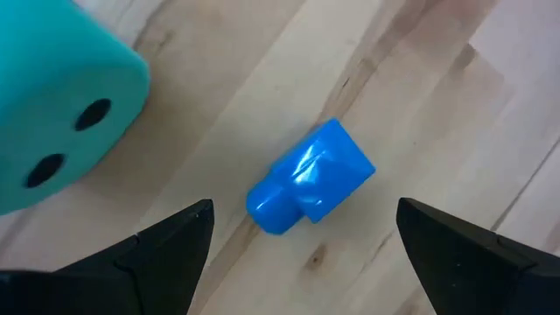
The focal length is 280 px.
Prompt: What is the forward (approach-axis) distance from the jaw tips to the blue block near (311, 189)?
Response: About 1.8 cm.

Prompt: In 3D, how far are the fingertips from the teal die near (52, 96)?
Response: About 9.1 cm.

